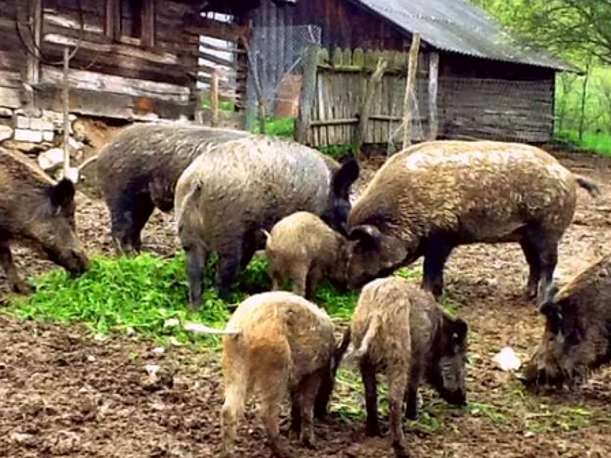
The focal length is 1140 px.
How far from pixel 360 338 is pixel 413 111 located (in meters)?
17.3

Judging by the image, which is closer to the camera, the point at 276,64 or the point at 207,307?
the point at 207,307

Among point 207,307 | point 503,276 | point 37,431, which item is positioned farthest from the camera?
point 503,276

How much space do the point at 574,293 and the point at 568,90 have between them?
28896 mm

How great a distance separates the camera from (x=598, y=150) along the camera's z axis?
2881 centimetres

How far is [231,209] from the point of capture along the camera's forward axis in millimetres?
7668

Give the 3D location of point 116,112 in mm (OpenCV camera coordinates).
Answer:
(-2713, -1676, 16480)

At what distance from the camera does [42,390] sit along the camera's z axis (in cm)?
594

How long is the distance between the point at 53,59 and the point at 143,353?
9.66 m

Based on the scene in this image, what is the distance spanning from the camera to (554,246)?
8705 millimetres

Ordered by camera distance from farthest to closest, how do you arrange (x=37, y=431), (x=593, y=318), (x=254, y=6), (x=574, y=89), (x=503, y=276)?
(x=574, y=89) > (x=254, y=6) > (x=503, y=276) > (x=593, y=318) > (x=37, y=431)

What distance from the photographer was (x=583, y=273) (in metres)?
6.62

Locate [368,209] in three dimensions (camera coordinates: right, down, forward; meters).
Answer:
(0.46, -0.14, 8.31)

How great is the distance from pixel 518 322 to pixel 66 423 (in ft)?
12.9

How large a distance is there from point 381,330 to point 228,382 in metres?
0.80

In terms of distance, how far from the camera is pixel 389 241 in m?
8.14

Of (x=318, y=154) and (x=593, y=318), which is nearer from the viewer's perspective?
(x=593, y=318)

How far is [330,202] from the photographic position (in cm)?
857

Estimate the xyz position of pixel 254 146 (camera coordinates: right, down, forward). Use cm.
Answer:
(-36, -59, 812)

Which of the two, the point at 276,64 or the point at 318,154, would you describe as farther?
the point at 276,64

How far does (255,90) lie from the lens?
20.7 m

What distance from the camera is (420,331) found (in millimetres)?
5681

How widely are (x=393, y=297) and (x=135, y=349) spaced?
6.41 ft
